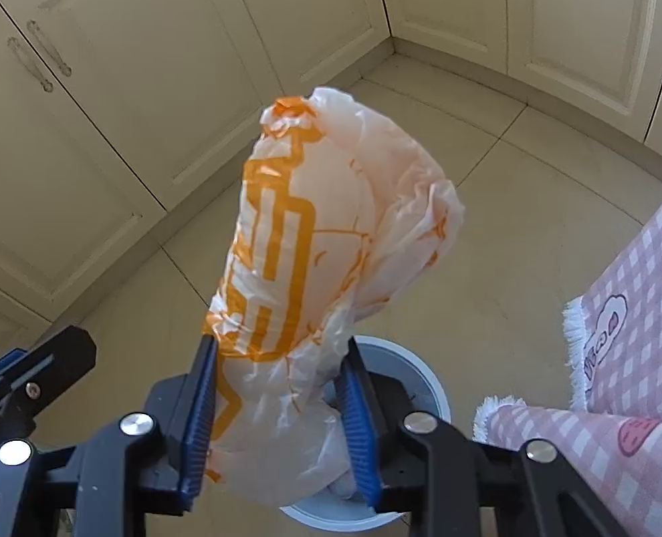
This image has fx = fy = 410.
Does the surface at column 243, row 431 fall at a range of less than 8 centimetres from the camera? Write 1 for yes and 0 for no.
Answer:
0
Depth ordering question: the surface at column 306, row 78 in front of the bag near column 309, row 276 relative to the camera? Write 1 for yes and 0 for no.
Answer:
0
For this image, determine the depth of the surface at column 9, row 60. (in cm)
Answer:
~49.3 centimetres
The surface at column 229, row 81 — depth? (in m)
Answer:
~0.876 metres
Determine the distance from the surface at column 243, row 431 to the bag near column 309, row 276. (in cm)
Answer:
~5.2 centimetres
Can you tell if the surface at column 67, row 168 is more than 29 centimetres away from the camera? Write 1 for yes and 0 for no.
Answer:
1
